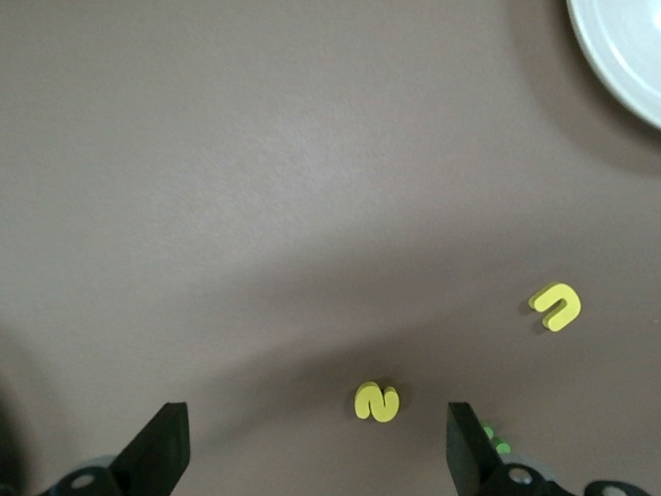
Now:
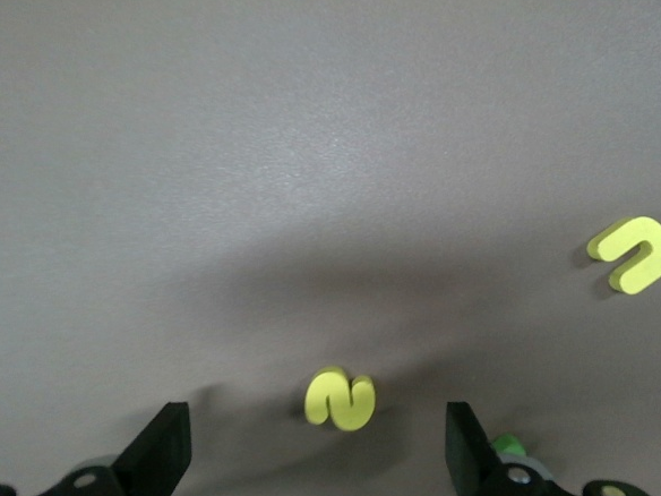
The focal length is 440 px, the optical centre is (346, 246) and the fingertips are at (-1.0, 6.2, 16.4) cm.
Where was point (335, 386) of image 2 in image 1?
[373, 395]
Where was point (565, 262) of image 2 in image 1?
[514, 310]
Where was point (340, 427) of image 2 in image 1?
[378, 420]
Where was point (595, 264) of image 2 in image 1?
[533, 312]
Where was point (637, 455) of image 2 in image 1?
[564, 434]
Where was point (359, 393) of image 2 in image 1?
[389, 398]
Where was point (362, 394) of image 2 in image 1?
[391, 399]
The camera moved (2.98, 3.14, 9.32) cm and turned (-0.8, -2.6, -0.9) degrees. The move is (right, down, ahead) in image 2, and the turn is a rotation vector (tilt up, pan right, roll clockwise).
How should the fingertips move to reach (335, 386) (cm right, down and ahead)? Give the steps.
Match in image 1: (373, 395)
Lens distortion: small
With the camera's turn undone = (373, 395) rotated by (0.8, 2.6, 0.9) degrees = (391, 389)
Parallax in x = 391 - 335 = 56 px
Pixels from centre = 391 - 346 = 45 px
Depth = (focal length * move right - pixels from centre * move ahead) / parallax = (440 * 2.98 - 45 * 9.32) / 56 = (1311.2 - 419.4) / 56 = 891.8 / 56 = 15.9 cm
Right of the camera = (x - centre x) * depth / focal length = (335 - 346) * 15.9 / 440 = -0.4 cm
Down from the camera = (y - centre y) * depth / focal length = (386 - 246) * 15.9 / 440 = 5.1 cm
From the fingertips = (right, down, depth) - fingertips = (-0.4, 5.1, 15.9) - (-1.0, 6.2, 16.4) = (0.6, -1.1, -0.5) cm
Is that point where the fingertips would close? maybe
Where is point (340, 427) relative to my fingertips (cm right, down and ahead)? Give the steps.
Match in image 1: (378, 420)
Lens distortion: small
With the camera's turn undone = (378, 420) rotated by (0.8, 2.6, 0.9) degrees = (395, 414)
Parallax in x = 395 - 340 = 55 px
Pixels from centre = 395 - 346 = 49 px
Depth = (focal length * move right - pixels from centre * move ahead) / parallax = (440 * 2.98 - 49 * 9.32) / 55 = (1311.2 - 456.68) / 55 = 854.52 / 55 = 15.5 cm
Right of the camera = (x - centre x) * depth / focal length = (340 - 346) * 15.5 / 440 = -0.2 cm
Down from the camera = (y - centre y) * depth / focal length = (427 - 246) * 15.5 / 440 = 6.4 cm
From the fingertips = (right, down, depth) - fingertips = (-0.2, 6.4, 15.5) - (-1.0, 6.2, 16.4) = (0.8, 0.2, -0.9) cm
Is that point where the fingertips would close? yes
